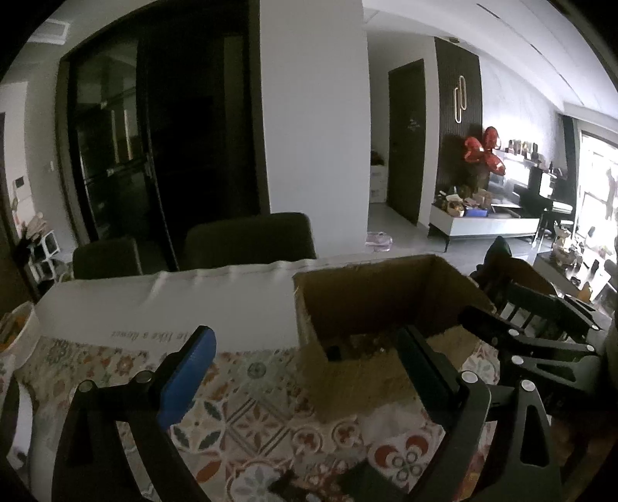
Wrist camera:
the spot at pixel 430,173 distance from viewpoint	219.9 centimetres
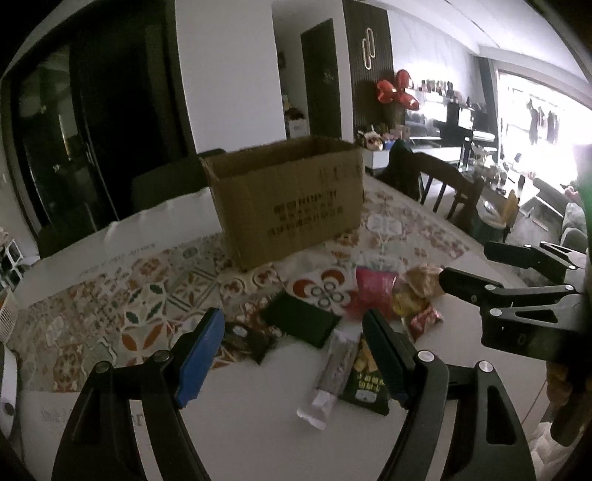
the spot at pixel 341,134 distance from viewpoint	254.9 centimetres
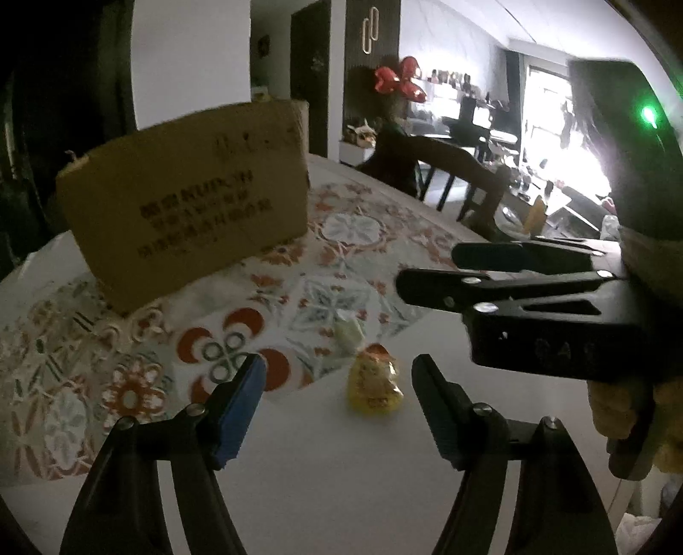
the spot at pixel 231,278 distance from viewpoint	23.5 centimetres
